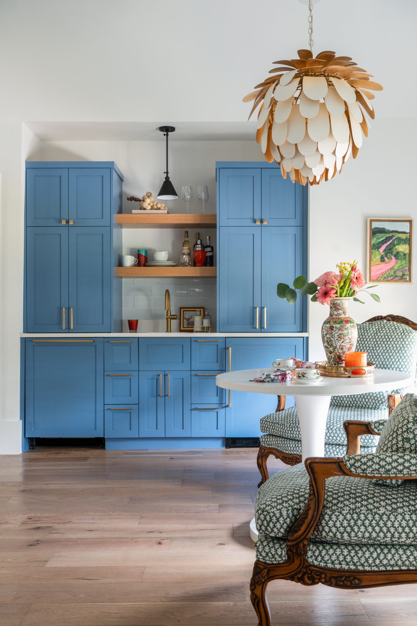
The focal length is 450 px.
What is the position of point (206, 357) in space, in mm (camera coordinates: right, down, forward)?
(-19, 377, 3758)

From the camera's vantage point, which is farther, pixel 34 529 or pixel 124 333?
pixel 124 333

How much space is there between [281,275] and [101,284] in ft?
5.09

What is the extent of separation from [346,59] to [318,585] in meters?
2.12

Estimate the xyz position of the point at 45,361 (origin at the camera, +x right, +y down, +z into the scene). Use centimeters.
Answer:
(-138, 41, 376)

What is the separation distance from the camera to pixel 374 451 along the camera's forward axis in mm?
2488

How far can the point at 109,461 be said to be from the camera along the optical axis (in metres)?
3.46

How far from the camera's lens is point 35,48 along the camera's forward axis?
3293 millimetres

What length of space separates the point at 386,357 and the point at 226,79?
2.42 m

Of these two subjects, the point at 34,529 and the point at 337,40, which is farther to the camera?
the point at 337,40

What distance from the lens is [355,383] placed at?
2.00 metres

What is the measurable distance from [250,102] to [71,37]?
1.41m

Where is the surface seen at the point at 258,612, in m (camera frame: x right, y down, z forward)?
(0.15, 0.92, 1.37)

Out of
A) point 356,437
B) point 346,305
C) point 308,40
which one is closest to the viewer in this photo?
point 356,437

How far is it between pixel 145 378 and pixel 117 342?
38 cm

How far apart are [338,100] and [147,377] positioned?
265 cm

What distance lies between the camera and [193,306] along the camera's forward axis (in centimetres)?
425

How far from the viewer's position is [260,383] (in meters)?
2.01

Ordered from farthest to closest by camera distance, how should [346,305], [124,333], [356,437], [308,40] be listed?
[124,333] > [308,40] > [346,305] > [356,437]

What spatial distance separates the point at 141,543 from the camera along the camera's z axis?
2.18m

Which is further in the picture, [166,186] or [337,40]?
[166,186]

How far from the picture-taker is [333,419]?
2543 mm

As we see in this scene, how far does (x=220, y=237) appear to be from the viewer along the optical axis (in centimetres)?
382
